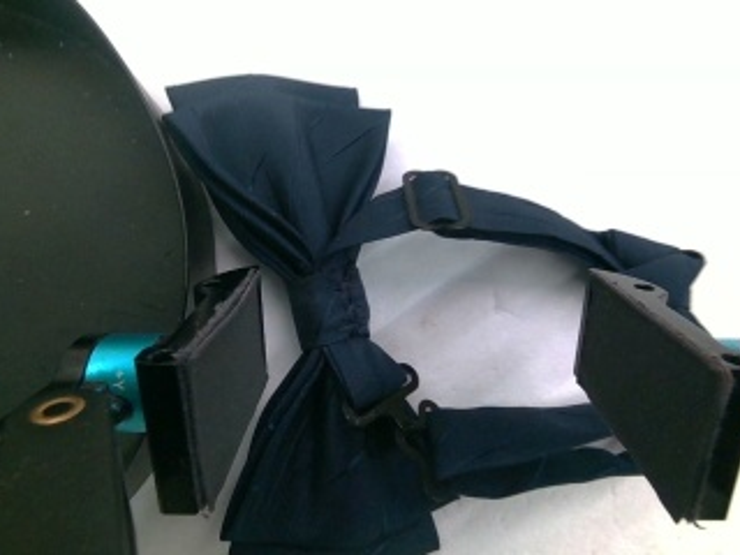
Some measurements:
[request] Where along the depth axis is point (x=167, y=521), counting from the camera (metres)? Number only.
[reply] 0.106
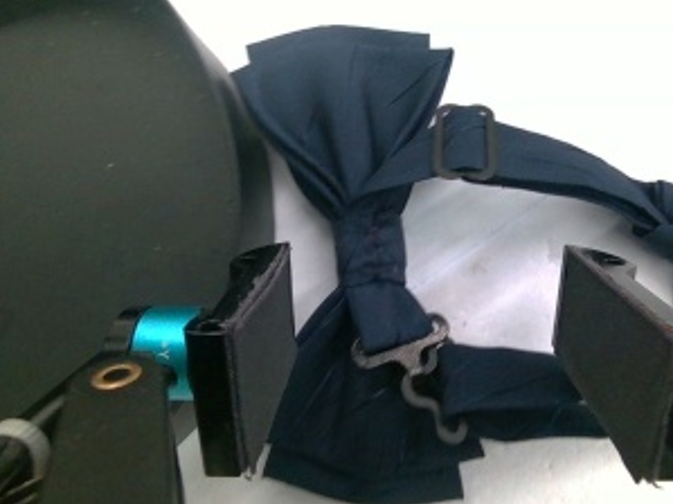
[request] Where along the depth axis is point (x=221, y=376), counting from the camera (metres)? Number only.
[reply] 0.068
